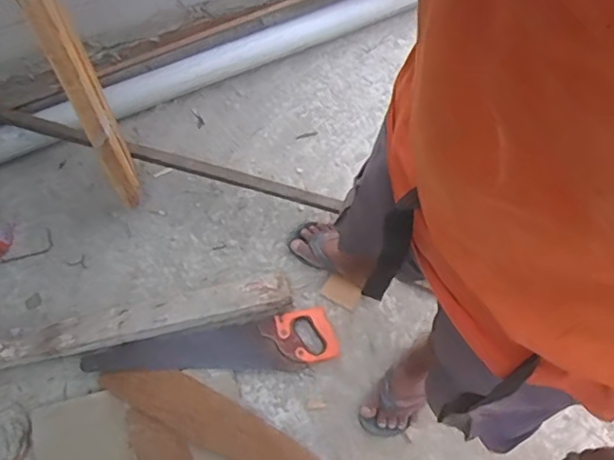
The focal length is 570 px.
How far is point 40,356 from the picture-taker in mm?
1142

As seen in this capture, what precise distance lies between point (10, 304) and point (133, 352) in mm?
294

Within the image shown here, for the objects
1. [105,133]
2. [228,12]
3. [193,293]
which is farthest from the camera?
[228,12]

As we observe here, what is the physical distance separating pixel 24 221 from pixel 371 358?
2.657ft

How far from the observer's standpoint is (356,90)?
1396 mm

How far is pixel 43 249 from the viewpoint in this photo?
125.3 cm

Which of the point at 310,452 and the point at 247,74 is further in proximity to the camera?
the point at 247,74

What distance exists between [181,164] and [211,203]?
0.114 m

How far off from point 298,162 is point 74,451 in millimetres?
767

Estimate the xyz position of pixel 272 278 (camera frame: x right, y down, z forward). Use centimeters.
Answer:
(-7.0, 9.9, 116.4)

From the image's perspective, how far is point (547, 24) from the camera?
18.3 cm

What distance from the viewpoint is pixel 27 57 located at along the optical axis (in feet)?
4.316

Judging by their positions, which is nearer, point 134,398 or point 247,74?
point 134,398

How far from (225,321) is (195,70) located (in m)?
0.599

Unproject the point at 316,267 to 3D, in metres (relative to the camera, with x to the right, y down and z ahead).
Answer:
(0.022, 0.081, 1.246)

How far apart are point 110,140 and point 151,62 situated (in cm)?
36.5

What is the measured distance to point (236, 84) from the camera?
1380 mm

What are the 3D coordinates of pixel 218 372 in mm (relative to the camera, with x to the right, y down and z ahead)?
(-180, 290, 1168)

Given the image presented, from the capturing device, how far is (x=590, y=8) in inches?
6.22

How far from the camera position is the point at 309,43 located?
4.659ft

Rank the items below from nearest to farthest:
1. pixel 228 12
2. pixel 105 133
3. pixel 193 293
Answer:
pixel 105 133
pixel 193 293
pixel 228 12

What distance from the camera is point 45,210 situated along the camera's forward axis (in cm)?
128.1

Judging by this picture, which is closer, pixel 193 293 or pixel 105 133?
pixel 105 133
